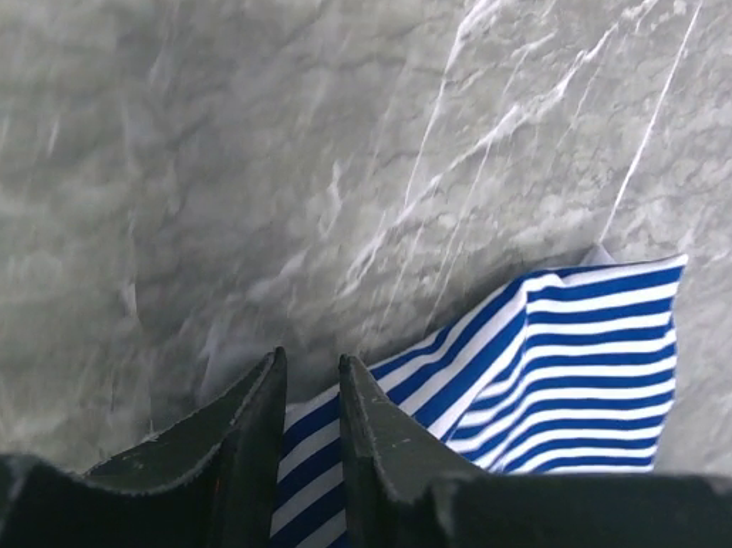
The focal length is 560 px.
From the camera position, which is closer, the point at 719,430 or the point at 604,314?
the point at 604,314

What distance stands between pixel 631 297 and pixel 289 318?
133 mm

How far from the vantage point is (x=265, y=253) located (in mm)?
139

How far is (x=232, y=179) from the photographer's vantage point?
0.420ft

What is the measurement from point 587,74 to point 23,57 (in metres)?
0.17

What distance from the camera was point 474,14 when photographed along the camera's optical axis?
0.16 m

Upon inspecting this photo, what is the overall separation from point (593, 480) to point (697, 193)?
10.63 inches

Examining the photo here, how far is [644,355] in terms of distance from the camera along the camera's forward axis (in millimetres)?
218

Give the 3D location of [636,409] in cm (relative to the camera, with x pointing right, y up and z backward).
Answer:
(10.8, -5.5, -22.6)

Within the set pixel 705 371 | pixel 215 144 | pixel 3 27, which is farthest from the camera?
pixel 705 371

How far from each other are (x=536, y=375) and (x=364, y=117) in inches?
4.77

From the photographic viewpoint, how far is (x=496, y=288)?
19.7 centimetres

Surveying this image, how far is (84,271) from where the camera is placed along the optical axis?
0.11m

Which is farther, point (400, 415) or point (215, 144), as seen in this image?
point (215, 144)

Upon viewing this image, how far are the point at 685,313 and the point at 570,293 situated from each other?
0.13 m

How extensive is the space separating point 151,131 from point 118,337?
0.05m

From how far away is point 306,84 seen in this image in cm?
13.2

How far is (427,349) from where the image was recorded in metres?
0.18

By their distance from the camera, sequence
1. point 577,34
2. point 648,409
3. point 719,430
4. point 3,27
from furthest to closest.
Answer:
point 719,430, point 648,409, point 577,34, point 3,27

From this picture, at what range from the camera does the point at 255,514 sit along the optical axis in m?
0.12

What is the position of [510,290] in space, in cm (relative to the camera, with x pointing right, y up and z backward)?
(4.8, -0.6, -19.0)

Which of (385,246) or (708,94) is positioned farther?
(708,94)

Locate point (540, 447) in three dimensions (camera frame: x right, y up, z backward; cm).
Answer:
(6.9, -6.9, -22.3)
